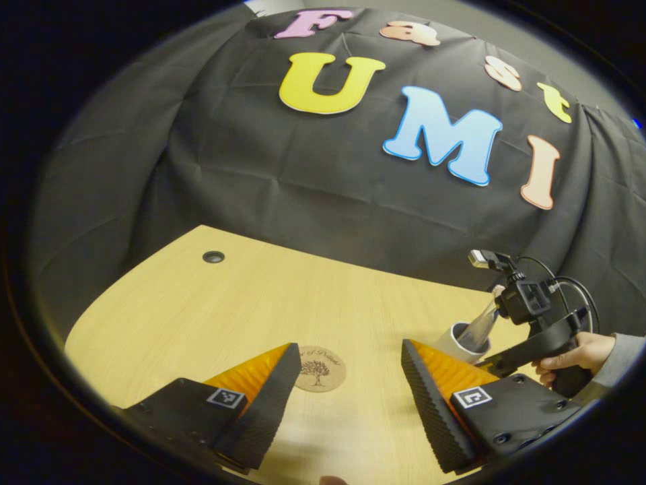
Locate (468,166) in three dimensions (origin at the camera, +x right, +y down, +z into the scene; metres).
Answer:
(0.489, -0.309, 0.575)

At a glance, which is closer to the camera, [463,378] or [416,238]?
[463,378]

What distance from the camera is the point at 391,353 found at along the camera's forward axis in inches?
12.94

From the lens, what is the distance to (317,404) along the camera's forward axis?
218mm

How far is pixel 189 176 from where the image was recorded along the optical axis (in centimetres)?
73.8

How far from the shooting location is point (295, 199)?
0.727 metres

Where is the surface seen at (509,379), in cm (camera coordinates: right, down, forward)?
(8.5, 7.5, 5.1)

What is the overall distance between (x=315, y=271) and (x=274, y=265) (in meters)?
0.112

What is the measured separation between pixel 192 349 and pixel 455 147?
36.24 inches

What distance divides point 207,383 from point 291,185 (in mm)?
700

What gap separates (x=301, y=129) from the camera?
2.055 ft

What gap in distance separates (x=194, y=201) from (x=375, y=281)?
788 millimetres

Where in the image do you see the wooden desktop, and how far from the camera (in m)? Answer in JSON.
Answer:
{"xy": [245, 303], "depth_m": 0.392}

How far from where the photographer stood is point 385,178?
65.3 cm

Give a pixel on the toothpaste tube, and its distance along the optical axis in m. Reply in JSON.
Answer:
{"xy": [480, 327], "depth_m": 0.249}

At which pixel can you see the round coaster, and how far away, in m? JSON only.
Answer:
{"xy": [320, 368], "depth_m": 0.279}

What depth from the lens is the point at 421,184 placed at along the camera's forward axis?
63.7cm

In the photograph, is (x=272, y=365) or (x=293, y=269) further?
(x=293, y=269)

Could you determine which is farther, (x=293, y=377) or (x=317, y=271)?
(x=317, y=271)

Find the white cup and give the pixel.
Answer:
(458, 341)

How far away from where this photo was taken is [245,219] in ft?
2.554
